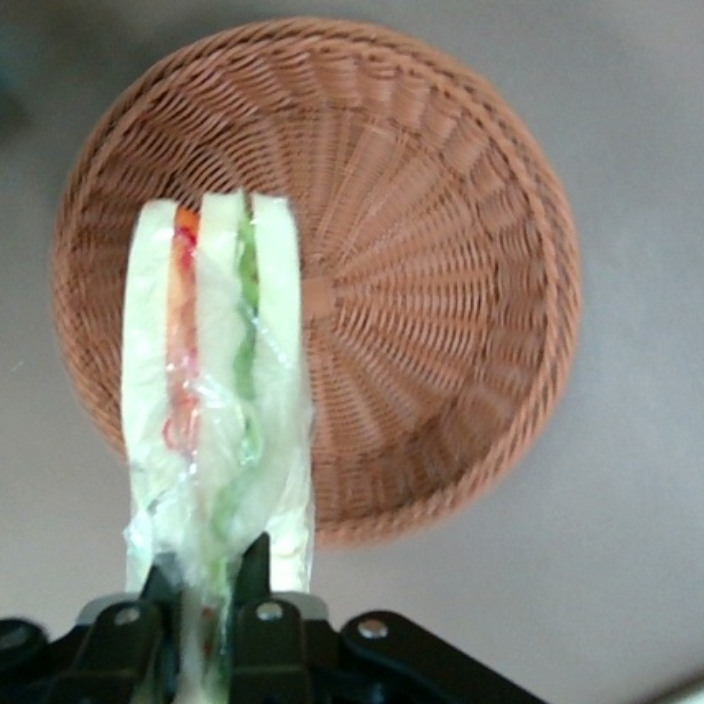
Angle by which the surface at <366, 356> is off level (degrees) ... 1 deg
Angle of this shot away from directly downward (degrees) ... 17 deg
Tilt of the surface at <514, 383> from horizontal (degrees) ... 62 deg
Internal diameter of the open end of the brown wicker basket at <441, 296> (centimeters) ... 26.5 cm
